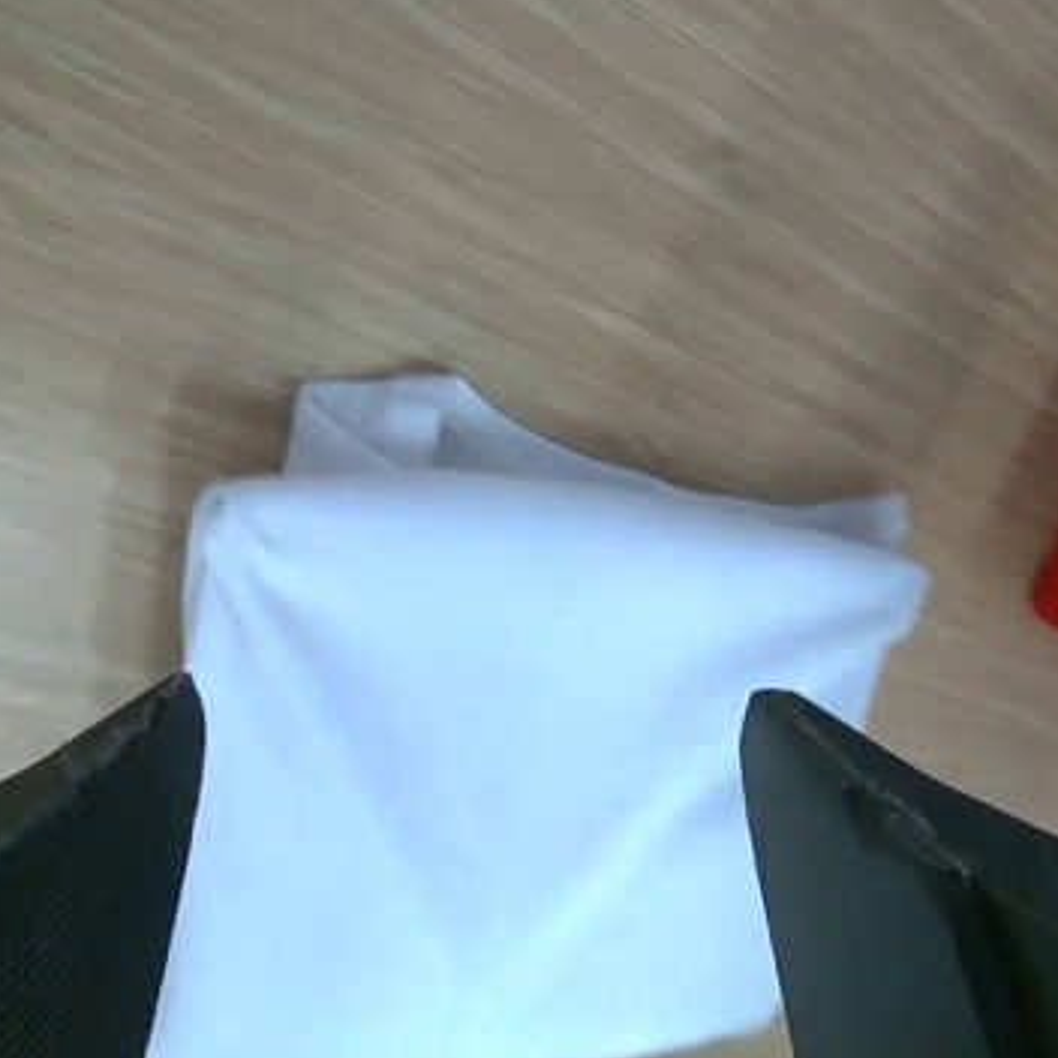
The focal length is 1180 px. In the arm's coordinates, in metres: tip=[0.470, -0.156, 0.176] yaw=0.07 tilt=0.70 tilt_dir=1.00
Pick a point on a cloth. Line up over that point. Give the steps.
Cloth: at (482, 650)
Going straight down, the gripper lands at: (231, 477)
Offset right in the picture ≈ 0.059 m
Offset up in the picture ≈ -0.051 m
Picture right, in the arm's axes = (cos(yaw), sin(yaw)) = (cos(0.07), sin(0.07)) = (0.998, 0.070)
Picture up, in the arm's axes = (-sin(yaw), cos(yaw)) = (-0.070, 0.998)
Move = offset right × picture right + offset up × picture up = 0.059 × (0.998, 0.070) + (-0.051) × (-0.070, 0.998) = (0.062, -0.047) m
Goal = tip + move = (0.470, -0.156) + (0.062, -0.047) = (0.532, -0.203) m
Distance to move = √(0.062² + (-0.047)²) = 0.078 m
Lined up before moving (within 0.02 m)? 0.078 ≥ 0.02, so no
